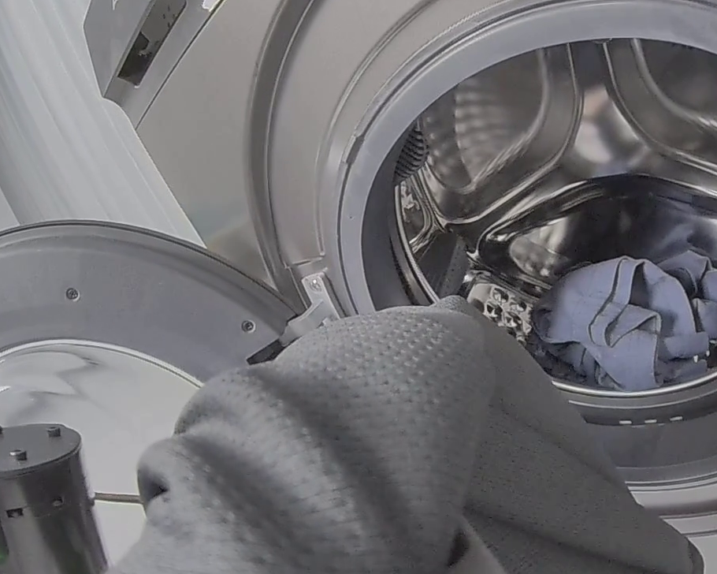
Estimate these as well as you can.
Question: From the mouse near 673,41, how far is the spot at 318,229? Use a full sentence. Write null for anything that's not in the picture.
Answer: null

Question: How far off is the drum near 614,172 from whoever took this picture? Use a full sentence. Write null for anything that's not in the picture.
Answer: The photo places the drum near 614,172 at a depth of 390mm.

